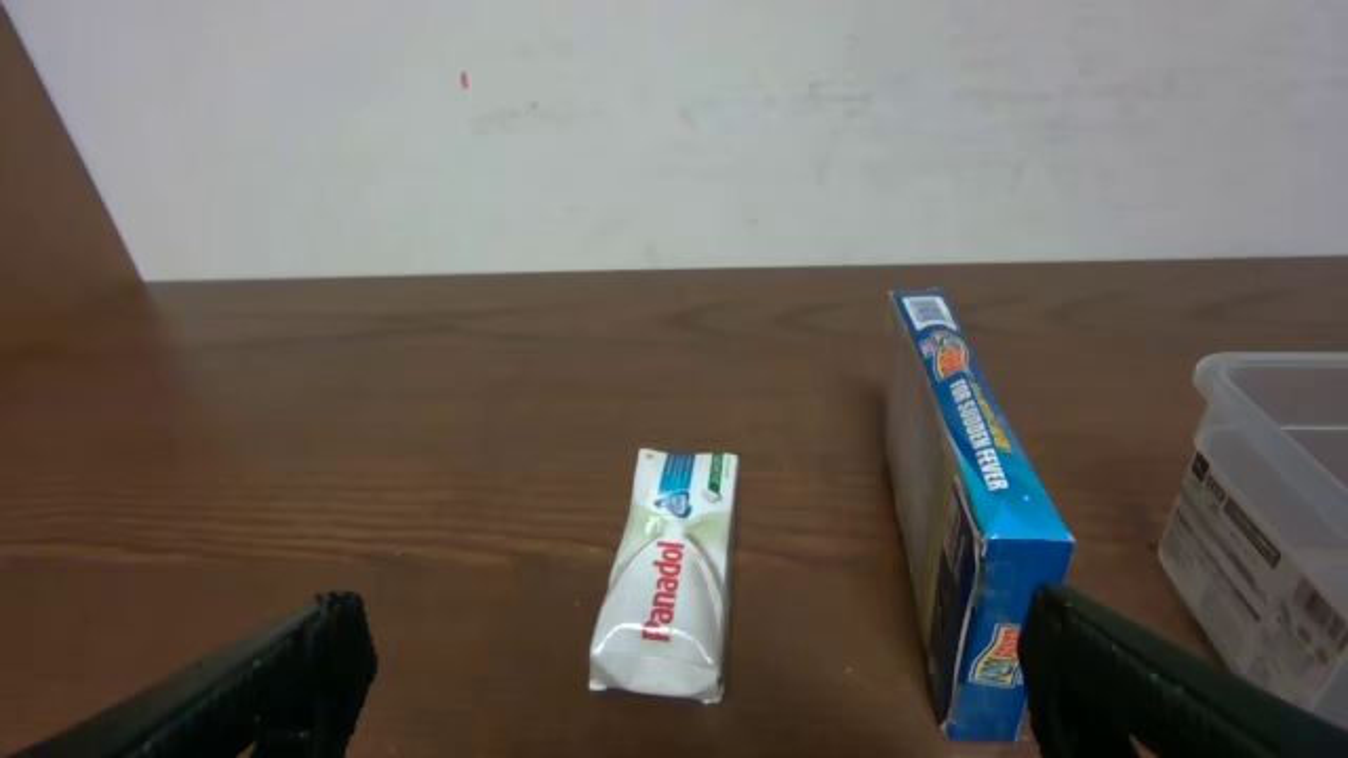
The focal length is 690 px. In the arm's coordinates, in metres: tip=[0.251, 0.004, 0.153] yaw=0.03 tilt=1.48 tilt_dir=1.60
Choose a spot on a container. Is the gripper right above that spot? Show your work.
Container: pixel (1256, 529)
Going straight down, the gripper lands: below the image
Gap right in the image ≈ 0.200 m
Gap up in the image ≈ 0.111 m
Image right, in the arm's axes = (cos(yaw), sin(yaw)) = (cos(0.03), sin(0.03)) = (1.000, 0.030)
Image up, in the arm's axes = (-sin(yaw), cos(yaw)) = (-0.030, 1.000)
Move = gap right × image right + gap up × image up = 0.200 × (1.000, 0.030) + 0.111 × (-0.030, 1.000) = (0.197, 0.117) m
New position = tip + move = (0.251, 0.004) + (0.197, 0.117) = (0.448, 0.121) m
Distance to move = √(0.197² + 0.117²) = 0.229 m
Lined up (within 0.02 m)? 0.229 ≥ 0.02, so no
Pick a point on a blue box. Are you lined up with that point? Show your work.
Blue box: pixel (990, 544)
Going straight down, the gripper lands: below the image
Gap right in the image ≈ 0.088 m
Gap up in the image ≈ 0.076 m
Image right, in the arm's axes = (cos(yaw), sin(yaw)) = (cos(0.03), sin(0.03)) = (1.000, 0.030)
Image up, in the arm's axes = (-sin(yaw), cos(yaw)) = (-0.030, 1.000)
Move = gap right × image right + gap up × image up = 0.088 × (1.000, 0.030) + 0.076 × (-0.030, 1.000) = (0.086, 0.079) m
New position = tip + move = (0.251, 0.004) + (0.086, 0.079) = (0.337, 0.083) m
Distance to move = √(0.086² + 0.079²) = 0.117 m
Lined up (within 0.02 m)? 0.117 ≥ 0.02, so no
